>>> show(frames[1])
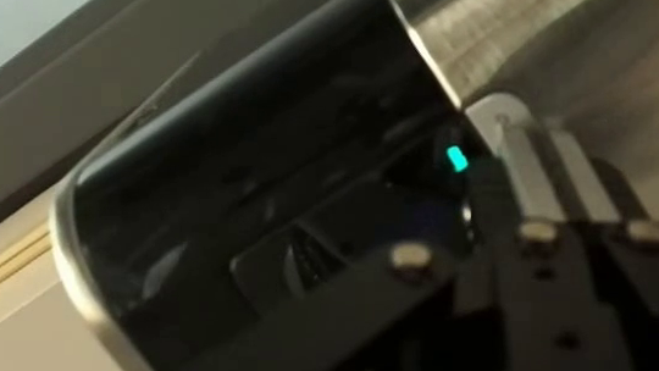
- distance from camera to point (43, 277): 534 millimetres
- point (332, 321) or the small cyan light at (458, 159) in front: point (332, 321)
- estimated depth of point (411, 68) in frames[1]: 179 millimetres
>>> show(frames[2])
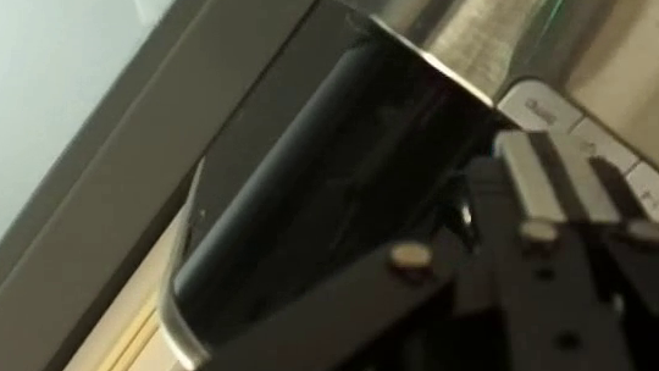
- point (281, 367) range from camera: 102 millimetres
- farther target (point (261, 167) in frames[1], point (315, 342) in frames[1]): point (261, 167) in frames[1]
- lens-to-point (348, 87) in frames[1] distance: 185 millimetres
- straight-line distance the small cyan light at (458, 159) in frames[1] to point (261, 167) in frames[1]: 42 millimetres
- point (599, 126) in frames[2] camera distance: 198 millimetres
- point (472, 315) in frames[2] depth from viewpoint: 123 millimetres
